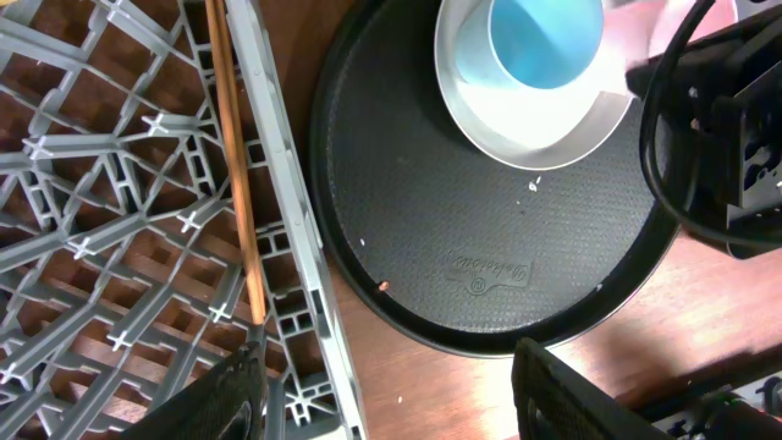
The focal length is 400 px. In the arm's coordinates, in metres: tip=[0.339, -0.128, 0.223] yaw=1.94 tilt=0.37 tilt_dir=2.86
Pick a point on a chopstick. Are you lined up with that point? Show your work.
Chopstick: at (233, 172)
Going straight down, the gripper lands at: (325, 218)
Error right in the picture ≈ -0.062 m
Error up in the picture ≈ 0.036 m
Picture right, in the arm's axes = (cos(yaw), sin(yaw)) = (cos(1.94), sin(1.94)) = (-0.361, 0.933)
Picture up, in the arm's axes = (-sin(yaw), cos(yaw)) = (-0.933, -0.361)
Move = error right · picture right + error up · picture up = -0.062 · (-0.361, 0.933) + 0.036 · (-0.933, -0.361) = (-0.011, -0.071) m
New position = tip + move = (0.339, -0.128) + (-0.011, -0.071) = (0.328, -0.199) m
Distance to move = √((-0.011)² + (-0.071)²) = 0.072 m
Lined up (within 0.02 m)? 0.072 ≥ 0.02, so no
